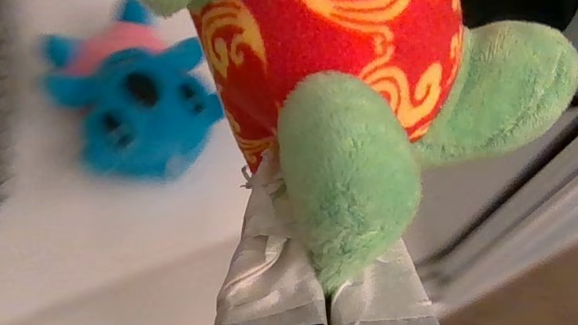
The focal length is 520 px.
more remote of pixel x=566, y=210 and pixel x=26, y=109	pixel x=566, y=210
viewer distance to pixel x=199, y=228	0.439 metres
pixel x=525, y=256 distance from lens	0.766 metres
